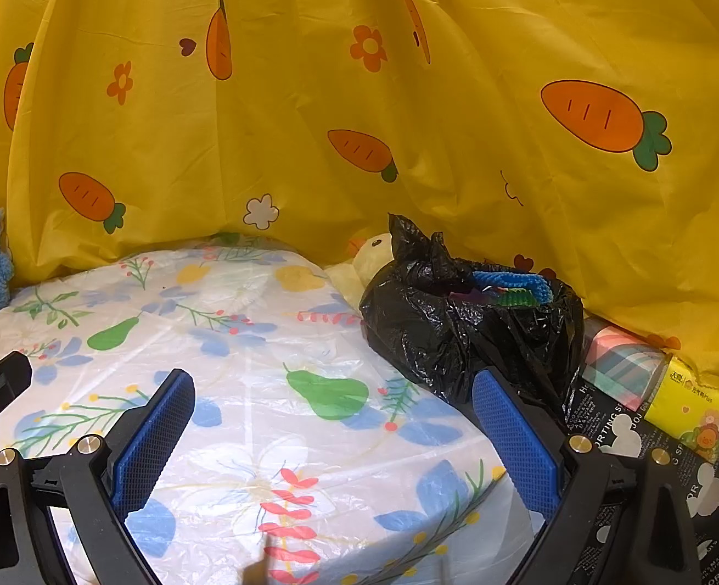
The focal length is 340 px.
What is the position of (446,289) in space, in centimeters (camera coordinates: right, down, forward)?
(8.7, -0.2, 33.2)

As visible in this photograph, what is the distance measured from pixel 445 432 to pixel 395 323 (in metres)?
0.117

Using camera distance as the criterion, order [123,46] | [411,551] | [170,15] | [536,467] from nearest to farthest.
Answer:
[536,467], [411,551], [170,15], [123,46]

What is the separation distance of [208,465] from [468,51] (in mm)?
547

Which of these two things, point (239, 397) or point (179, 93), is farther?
point (179, 93)

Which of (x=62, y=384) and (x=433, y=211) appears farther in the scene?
(x=433, y=211)

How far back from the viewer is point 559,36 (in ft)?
0.822

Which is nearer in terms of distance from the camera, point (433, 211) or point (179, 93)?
point (179, 93)

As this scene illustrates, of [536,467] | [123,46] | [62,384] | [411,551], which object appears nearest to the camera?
[536,467]

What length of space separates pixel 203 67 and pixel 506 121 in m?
0.457

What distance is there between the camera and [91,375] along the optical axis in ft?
0.889

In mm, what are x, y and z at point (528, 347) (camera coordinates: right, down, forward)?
(148, 49, 268)

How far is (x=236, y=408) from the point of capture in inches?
10.65

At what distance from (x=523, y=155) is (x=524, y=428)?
1.438 feet

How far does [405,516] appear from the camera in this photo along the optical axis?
7.33 inches

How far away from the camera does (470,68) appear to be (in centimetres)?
37.3

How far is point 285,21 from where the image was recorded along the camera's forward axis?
47.5cm

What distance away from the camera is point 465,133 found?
50.6cm

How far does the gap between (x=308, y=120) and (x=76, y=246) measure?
20.26 inches

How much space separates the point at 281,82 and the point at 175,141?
0.238 metres

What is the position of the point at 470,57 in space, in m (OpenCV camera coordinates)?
(0.159, -0.316, 0.365)

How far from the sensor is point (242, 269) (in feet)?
1.744

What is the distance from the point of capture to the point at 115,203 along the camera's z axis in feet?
1.660
